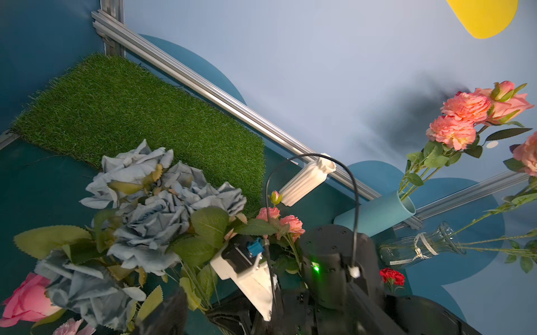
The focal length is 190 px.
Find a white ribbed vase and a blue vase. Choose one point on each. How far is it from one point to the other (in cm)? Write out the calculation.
White ribbed vase: at (310, 177), depth: about 45.8 cm
Blue vase: at (383, 212), depth: about 49.3 cm
Difference in the image plane: about 21.7 cm
Depth difference = 49.3 - 45.8 = 3.5 cm
Distance = sqrt(difference in the image plane^2 + depth difference^2) = sqrt(21.7^2 + 3.5^2) = 22.0 cm
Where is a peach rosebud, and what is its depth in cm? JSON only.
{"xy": [452, 131], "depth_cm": 36.4}
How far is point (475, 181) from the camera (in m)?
0.658
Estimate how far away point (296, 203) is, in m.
0.571
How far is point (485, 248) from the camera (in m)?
0.593
